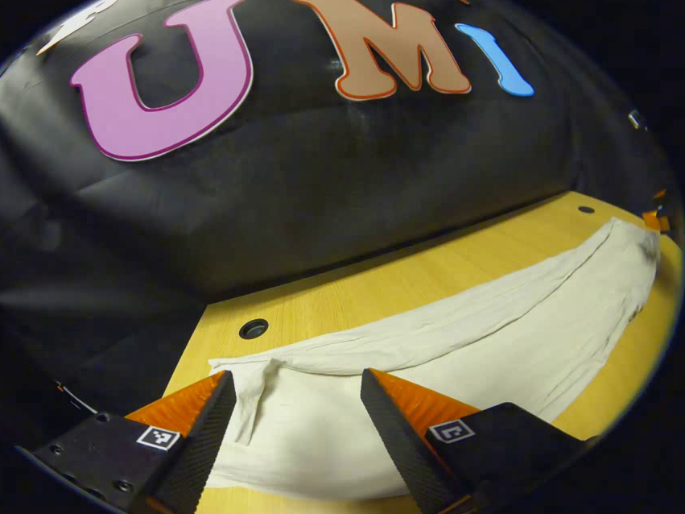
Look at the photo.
Out of the wooden table at (348, 287) and the point at (374, 310), closest to the camera is the point at (374, 310).
Looking at the point at (278, 80) and the point at (405, 134), the camera sits closer to the point at (278, 80).
The direct distance between the cuffs at (267, 400) and the wooden table at (348, 287) works out to 26 centimetres.
